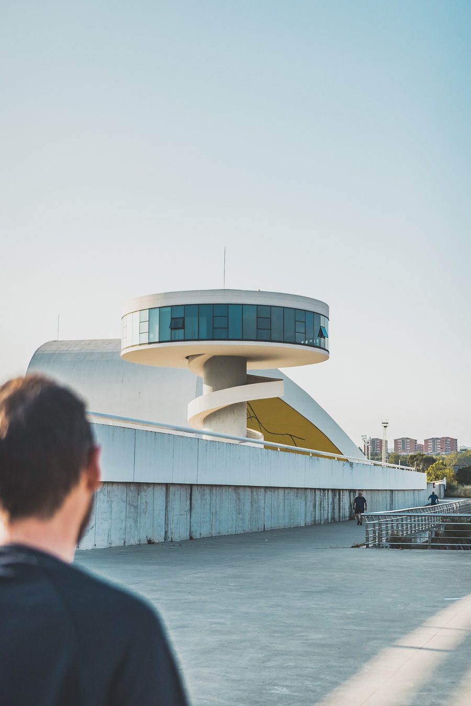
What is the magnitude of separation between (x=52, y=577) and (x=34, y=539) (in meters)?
0.14

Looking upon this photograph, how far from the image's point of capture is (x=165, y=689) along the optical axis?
132 cm

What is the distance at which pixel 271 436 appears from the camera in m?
70.0

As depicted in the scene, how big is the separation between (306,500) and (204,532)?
1047 cm

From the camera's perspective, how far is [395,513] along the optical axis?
21562 millimetres

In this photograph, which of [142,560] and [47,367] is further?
[47,367]

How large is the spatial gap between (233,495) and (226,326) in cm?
1294

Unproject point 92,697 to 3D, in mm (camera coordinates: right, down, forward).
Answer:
(-237, 570, 1297)

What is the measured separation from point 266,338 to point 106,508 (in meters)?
20.1

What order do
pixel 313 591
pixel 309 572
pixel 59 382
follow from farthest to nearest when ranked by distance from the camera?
pixel 309 572 → pixel 313 591 → pixel 59 382

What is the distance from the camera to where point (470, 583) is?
37.8 ft

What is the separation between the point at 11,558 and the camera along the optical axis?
134 cm

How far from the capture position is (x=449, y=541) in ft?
100

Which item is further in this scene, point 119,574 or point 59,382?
point 119,574

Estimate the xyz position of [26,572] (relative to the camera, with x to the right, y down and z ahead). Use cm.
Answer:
(-35, 37, 131)

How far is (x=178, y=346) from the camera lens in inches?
1468

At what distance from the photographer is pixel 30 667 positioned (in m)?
1.27

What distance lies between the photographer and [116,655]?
4.25 ft

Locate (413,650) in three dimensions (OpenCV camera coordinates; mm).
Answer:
(1561, 2614, 6895)

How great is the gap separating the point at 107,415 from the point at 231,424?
2254 cm

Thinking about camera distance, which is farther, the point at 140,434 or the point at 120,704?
the point at 140,434

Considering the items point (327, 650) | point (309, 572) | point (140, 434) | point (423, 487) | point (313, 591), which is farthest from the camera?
point (423, 487)

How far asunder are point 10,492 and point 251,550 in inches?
680
